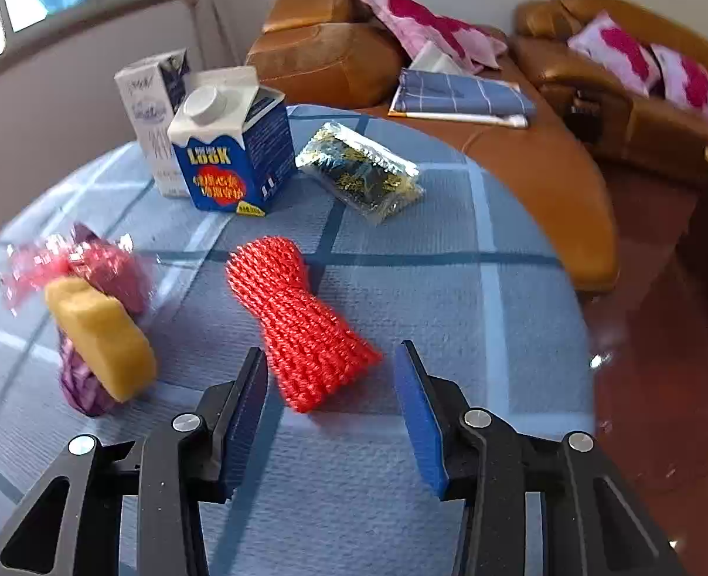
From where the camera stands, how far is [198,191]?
27.1cm

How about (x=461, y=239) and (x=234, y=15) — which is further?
(x=234, y=15)

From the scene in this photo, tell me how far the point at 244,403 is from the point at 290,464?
0.077m

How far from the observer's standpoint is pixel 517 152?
723mm

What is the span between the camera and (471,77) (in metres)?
0.943

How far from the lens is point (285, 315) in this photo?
0.573 feet

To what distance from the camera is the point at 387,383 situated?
0.557ft

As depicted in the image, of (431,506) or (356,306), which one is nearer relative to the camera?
(431,506)

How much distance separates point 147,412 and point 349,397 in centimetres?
10.9

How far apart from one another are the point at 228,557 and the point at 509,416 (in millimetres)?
137

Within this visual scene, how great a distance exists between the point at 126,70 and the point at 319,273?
9.22 inches

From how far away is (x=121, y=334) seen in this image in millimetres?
152

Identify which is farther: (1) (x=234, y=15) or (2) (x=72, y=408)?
(1) (x=234, y=15)

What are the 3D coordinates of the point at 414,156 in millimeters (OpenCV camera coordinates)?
(54, -113, 297)

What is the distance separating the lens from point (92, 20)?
99.8 cm

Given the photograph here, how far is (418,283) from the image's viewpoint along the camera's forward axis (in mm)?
208

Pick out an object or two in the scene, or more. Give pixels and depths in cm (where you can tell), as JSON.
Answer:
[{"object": "blue carton", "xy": [230, 159], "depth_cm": 23.9}, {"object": "yellow sponge", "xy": [102, 336], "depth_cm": 14.4}, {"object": "white milk carton", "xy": [149, 112], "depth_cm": 23.5}, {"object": "purple wrapper", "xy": [81, 388], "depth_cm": 15.0}, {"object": "red foam net", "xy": [298, 312]}, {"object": "dark shiny packet", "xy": [360, 168], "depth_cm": 26.8}]

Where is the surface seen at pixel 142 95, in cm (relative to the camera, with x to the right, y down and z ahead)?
(-16.9, -15.3, 22.4)
